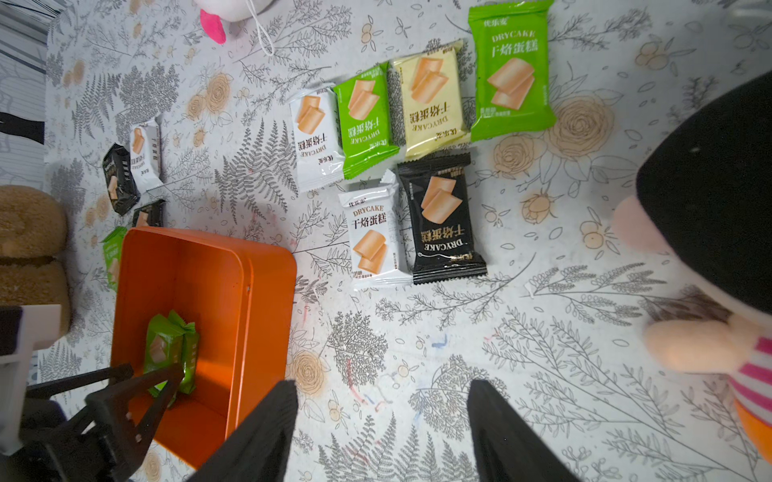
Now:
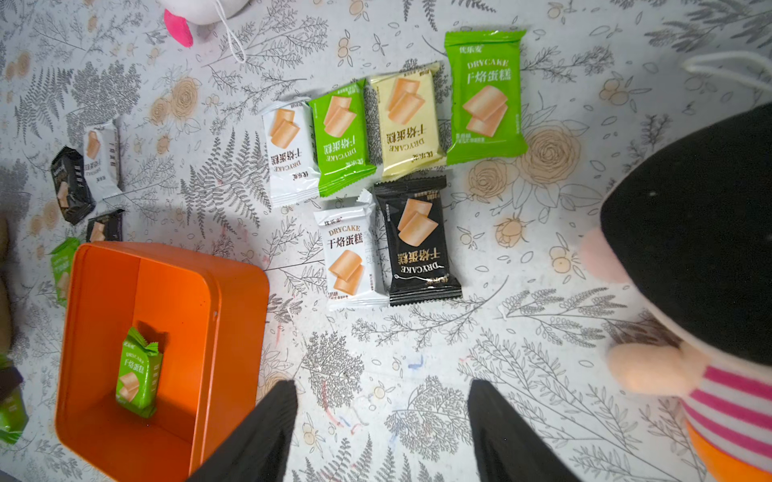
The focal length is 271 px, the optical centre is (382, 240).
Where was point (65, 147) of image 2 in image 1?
[114, 144]
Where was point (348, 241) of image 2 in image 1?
[371, 221]
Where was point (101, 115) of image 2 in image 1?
[145, 114]
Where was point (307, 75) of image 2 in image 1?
[332, 63]
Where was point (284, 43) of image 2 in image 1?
[310, 34]
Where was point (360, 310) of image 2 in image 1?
[383, 289]
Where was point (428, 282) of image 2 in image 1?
[452, 260]
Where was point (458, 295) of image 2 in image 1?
[483, 273]
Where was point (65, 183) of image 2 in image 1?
[115, 177]
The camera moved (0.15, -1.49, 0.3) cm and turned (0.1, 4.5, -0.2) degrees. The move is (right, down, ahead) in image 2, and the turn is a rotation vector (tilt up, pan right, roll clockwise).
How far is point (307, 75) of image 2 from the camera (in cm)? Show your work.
In image 1: (332, 63)
Lens distortion: small, but non-square pixels can throw off triangulation
Estimated depth ≈ 24.9 cm
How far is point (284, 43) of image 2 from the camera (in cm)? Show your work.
In image 1: (310, 34)
Lens distortion: small, but non-square pixels can throw off triangulation
Estimated depth ≈ 25.8 cm
